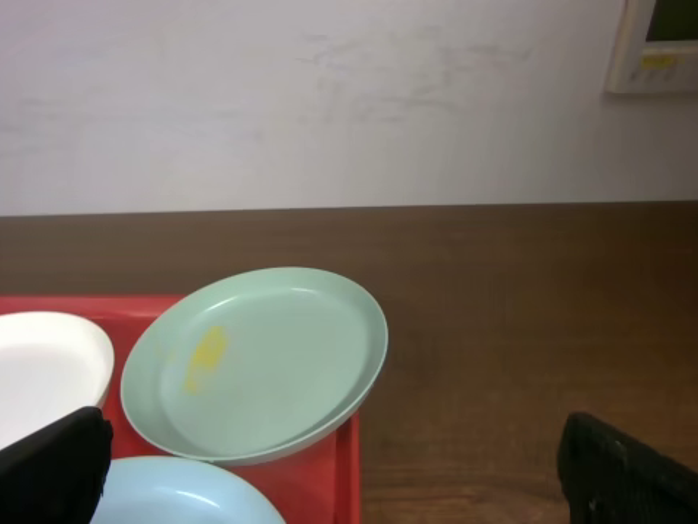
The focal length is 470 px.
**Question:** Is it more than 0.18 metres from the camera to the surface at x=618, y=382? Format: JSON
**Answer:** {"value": true}

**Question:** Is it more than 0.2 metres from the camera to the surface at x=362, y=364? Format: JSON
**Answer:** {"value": true}

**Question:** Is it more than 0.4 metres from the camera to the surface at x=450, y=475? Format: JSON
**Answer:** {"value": false}

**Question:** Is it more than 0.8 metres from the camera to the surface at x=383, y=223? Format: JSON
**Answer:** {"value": false}

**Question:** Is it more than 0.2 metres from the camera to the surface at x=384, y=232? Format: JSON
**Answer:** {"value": true}

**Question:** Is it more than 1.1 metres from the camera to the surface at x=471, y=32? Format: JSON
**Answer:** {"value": false}

